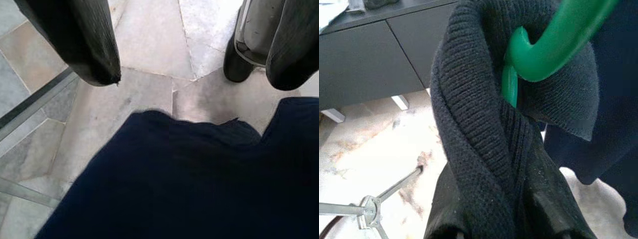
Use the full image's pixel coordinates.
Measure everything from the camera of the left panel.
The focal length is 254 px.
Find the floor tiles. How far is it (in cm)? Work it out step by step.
Position in the image: (158, 24)
Endpoints: (118, 22), (179, 9)
Span in pixels = √((179 - 118)² + (22 - 9)²) = 62 px
Physical span ≈ 15.1 cm
Depth = focal length × physical span / span in pixels = 254 × 15.1 / 62 = 61.9 cm
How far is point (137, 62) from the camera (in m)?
0.61
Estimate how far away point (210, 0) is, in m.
0.60
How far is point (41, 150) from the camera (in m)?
0.63
